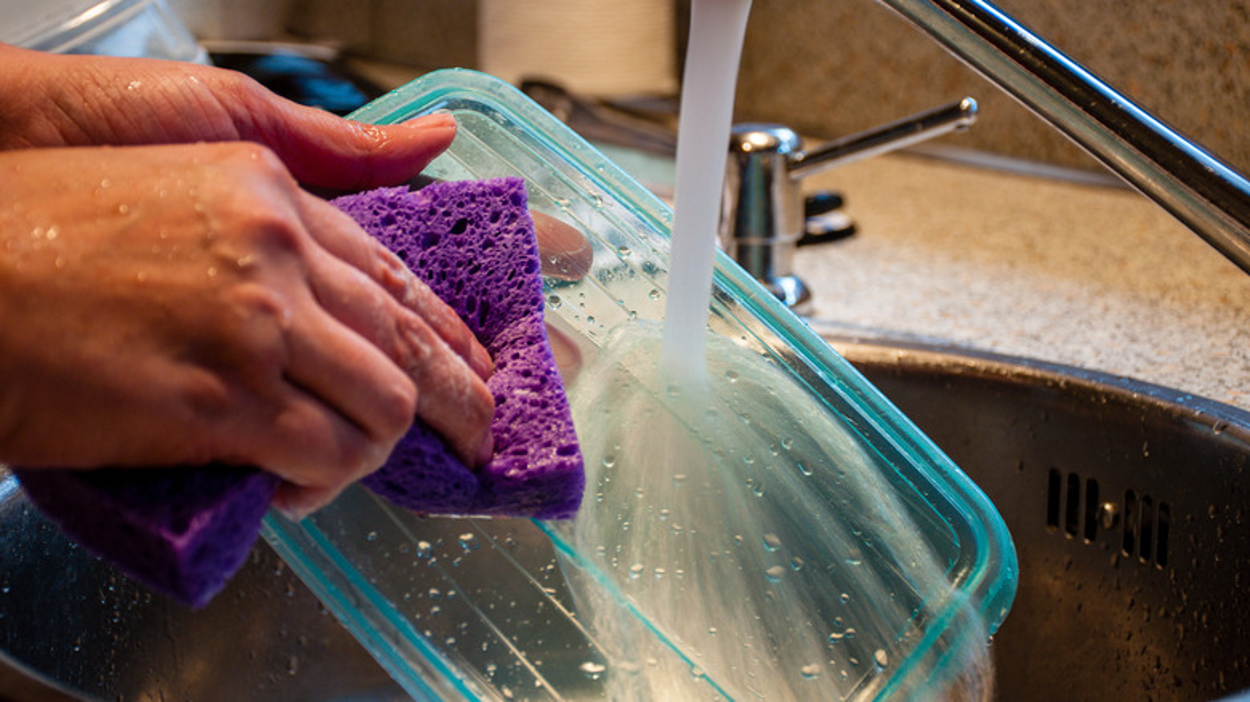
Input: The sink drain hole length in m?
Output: 0.054 m
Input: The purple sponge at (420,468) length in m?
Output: 0.146 m
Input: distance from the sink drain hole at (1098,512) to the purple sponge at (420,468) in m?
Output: 0.348 m
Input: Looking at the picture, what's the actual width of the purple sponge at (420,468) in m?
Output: 0.094 m
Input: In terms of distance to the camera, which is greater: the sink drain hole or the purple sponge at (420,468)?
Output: the sink drain hole
